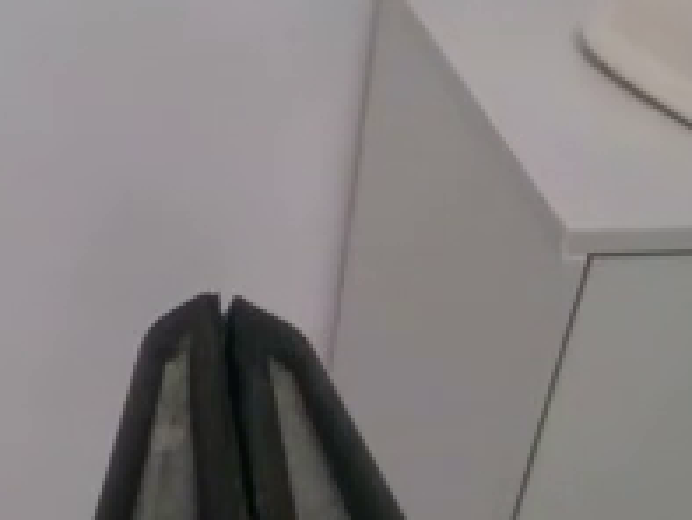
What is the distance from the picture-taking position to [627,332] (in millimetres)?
409

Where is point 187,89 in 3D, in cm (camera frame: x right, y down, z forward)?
(-8.6, -9.0, 61.8)

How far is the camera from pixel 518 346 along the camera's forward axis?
0.44 meters

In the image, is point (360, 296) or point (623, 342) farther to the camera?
point (360, 296)

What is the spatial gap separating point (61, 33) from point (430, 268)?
8.84 inches

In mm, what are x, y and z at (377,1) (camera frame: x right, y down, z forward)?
(12, -129, 610)

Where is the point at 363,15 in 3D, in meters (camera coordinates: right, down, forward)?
(0.005, -0.125, 0.622)

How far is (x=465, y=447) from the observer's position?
49.4cm

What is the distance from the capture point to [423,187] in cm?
53.8

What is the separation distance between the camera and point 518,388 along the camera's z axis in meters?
0.44

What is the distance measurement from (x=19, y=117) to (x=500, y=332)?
0.29 m

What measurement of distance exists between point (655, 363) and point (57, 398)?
397 mm

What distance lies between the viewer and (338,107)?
0.64 meters

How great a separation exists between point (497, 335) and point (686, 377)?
0.225ft

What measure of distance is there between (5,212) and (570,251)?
13.89 inches

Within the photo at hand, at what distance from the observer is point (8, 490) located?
0.72 m

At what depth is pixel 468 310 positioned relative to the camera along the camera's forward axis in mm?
486

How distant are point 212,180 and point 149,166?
0.04 m

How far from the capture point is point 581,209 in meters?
0.40

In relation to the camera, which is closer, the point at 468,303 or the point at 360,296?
the point at 468,303
